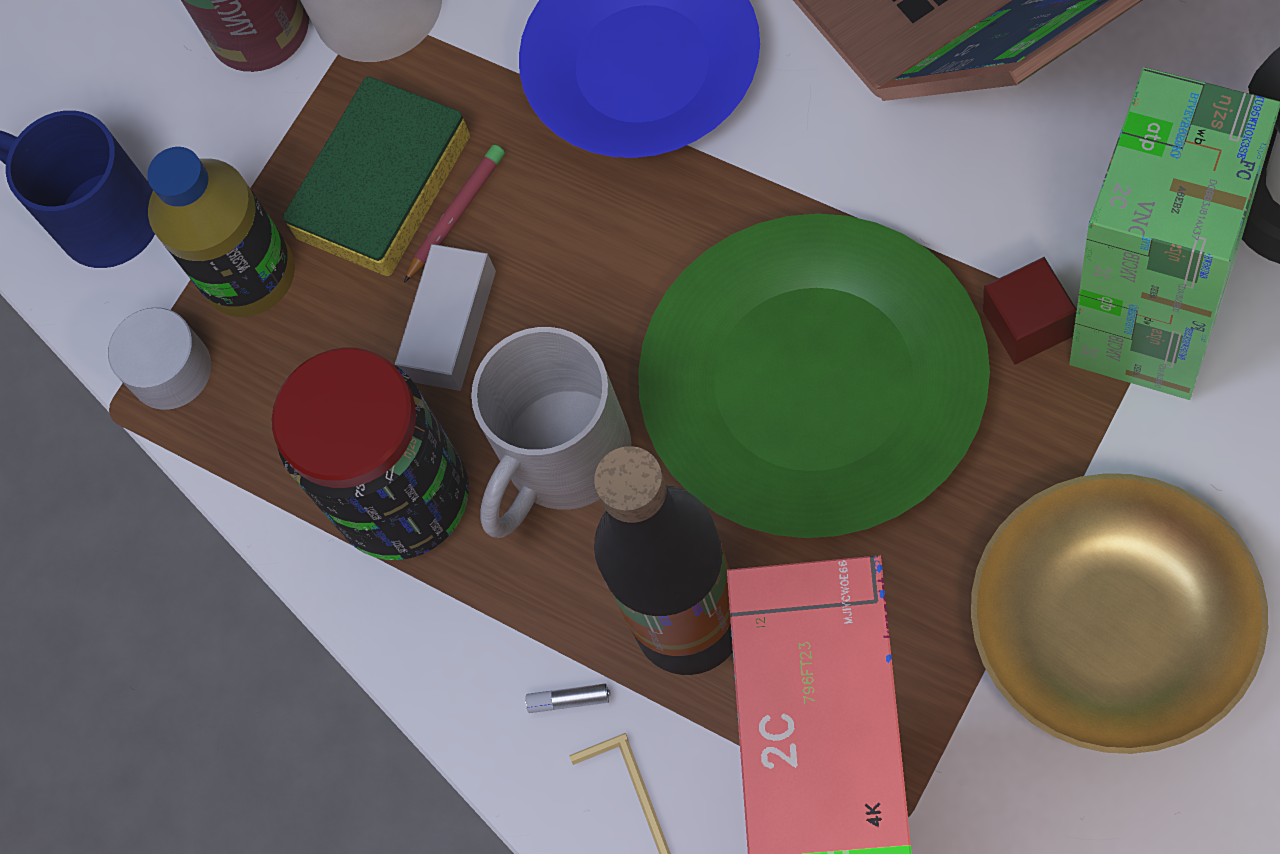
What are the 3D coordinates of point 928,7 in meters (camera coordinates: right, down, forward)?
(0.171, -0.249, 1.234)

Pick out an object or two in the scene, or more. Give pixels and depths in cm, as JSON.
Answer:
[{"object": "sponge", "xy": [377, 175], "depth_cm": 122.7}, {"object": "bowl", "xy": [1119, 613], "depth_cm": 109.7}]

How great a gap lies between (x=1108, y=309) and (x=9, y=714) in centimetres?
141.6

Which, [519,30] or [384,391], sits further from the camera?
[519,30]

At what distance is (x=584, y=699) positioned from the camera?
1115 mm

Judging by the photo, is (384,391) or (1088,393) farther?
(1088,393)

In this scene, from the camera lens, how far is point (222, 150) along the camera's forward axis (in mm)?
1282

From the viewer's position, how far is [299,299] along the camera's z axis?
123.6cm

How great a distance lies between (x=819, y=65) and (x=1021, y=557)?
13.08 inches

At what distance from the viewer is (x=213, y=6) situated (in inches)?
48.18

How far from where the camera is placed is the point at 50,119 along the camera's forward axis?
121.7cm

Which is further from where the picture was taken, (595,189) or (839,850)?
(595,189)

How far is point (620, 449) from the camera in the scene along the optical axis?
924mm

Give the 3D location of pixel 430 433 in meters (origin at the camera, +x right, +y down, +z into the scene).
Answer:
(-0.109, 0.003, 1.085)

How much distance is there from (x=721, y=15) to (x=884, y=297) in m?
0.21

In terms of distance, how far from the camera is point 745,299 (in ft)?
3.90

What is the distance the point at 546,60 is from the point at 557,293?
150mm

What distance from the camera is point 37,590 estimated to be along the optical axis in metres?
2.17
